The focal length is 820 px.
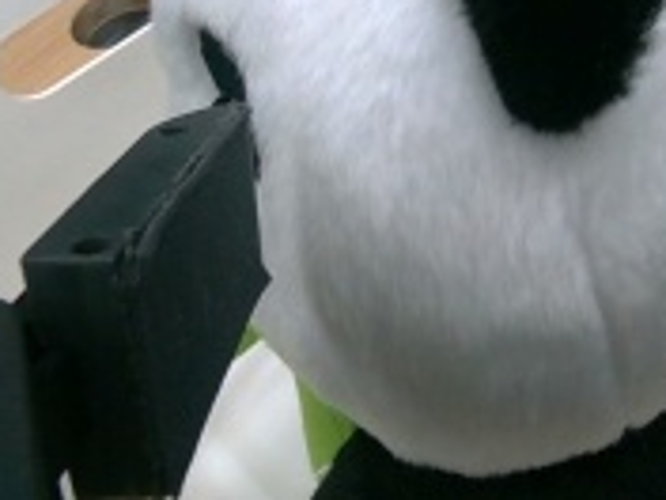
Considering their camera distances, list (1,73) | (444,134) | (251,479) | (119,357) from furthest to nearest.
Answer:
(1,73)
(251,479)
(444,134)
(119,357)

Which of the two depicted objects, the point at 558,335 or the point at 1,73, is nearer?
the point at 558,335

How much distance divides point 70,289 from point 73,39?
0.408m

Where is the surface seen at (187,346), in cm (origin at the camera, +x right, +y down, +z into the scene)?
(-1.4, 0.9, 8.6)

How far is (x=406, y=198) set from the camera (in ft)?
0.350

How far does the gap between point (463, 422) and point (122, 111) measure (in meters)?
0.221

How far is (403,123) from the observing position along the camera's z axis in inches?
4.10

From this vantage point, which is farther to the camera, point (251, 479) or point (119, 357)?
point (251, 479)

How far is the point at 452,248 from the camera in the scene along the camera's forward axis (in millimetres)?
107

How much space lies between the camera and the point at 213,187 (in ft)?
0.300

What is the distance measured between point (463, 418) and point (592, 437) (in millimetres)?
24

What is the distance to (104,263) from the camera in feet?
0.240

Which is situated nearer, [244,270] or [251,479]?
[244,270]

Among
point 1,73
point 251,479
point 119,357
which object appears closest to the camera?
point 119,357

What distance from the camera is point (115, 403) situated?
3.11 inches

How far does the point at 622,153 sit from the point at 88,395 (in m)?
0.062

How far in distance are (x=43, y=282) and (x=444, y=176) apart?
49 mm

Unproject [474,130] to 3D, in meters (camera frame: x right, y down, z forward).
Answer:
(0.017, -0.014, 0.095)

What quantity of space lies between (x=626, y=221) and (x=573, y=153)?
1.1cm

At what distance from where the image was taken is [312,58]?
109 mm

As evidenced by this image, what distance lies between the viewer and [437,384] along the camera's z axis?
0.362 ft

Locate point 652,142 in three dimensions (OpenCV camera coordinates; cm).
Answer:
(3.8, -1.3, 9.3)

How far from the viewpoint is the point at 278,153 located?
0.106 meters
